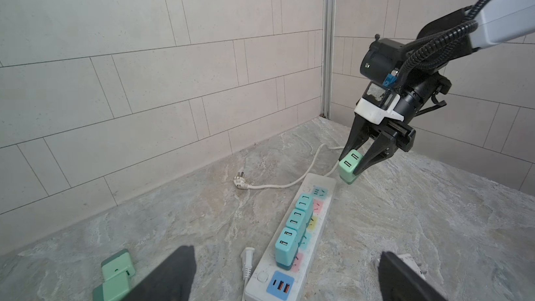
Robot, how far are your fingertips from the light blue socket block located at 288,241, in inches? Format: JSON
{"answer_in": 10.9}

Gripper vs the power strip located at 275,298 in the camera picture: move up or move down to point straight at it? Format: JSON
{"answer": "down"}

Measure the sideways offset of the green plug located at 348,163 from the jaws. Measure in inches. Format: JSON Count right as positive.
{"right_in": 3.9}

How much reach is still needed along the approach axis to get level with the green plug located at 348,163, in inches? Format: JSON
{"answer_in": 9.4}

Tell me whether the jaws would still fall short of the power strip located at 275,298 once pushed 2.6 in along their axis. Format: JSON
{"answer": true}

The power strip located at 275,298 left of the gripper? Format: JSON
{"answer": true}

